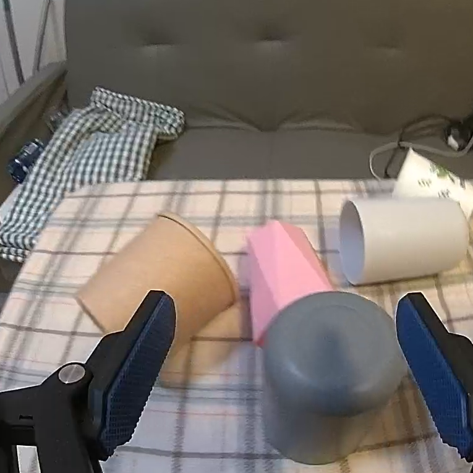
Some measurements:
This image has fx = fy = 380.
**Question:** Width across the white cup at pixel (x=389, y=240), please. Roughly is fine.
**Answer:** 66 millimeters

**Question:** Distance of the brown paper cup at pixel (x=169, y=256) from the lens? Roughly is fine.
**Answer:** 232 millimeters

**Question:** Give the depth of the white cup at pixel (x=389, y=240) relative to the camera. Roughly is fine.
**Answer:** 283 millimeters

